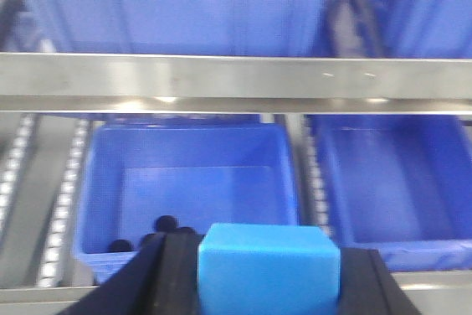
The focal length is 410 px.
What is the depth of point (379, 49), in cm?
65.0
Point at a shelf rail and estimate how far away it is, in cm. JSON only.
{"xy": [269, 80], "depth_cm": 52.9}
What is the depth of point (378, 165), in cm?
105.6
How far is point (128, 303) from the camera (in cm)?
7.9
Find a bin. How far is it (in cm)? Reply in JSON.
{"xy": [192, 188], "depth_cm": 97.7}
